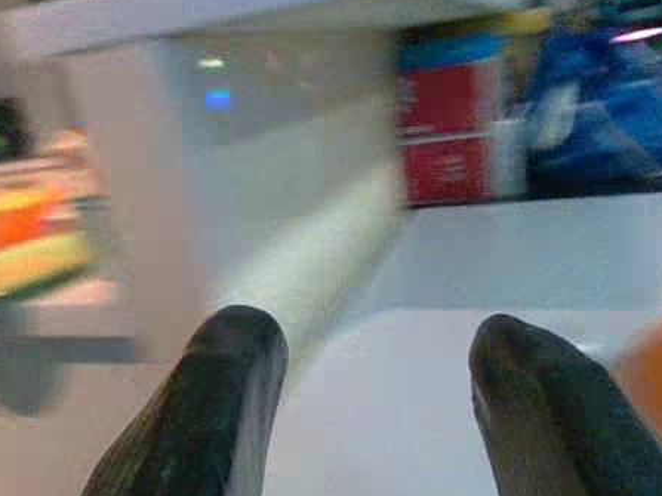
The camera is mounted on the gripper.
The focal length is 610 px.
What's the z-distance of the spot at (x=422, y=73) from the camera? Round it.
89 centimeters
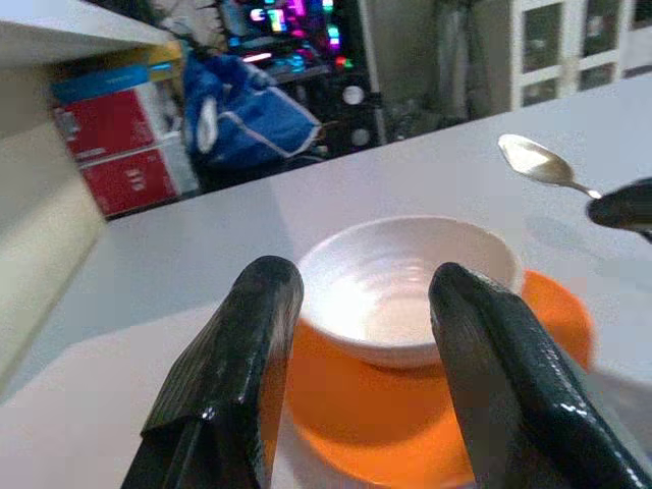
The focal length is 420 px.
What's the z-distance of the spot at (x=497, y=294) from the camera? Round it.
8 centimeters
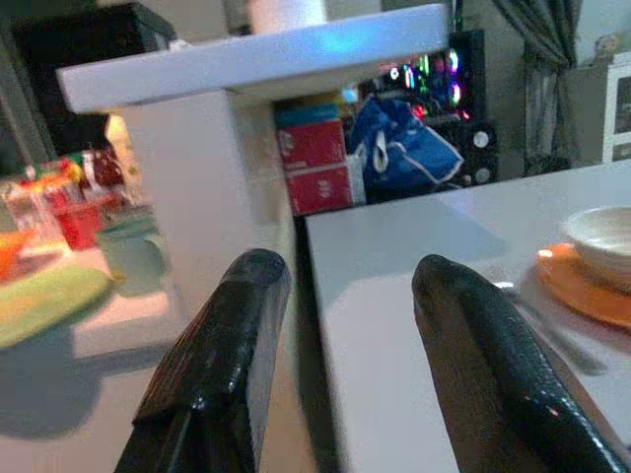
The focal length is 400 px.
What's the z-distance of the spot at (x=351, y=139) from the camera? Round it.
101 centimeters
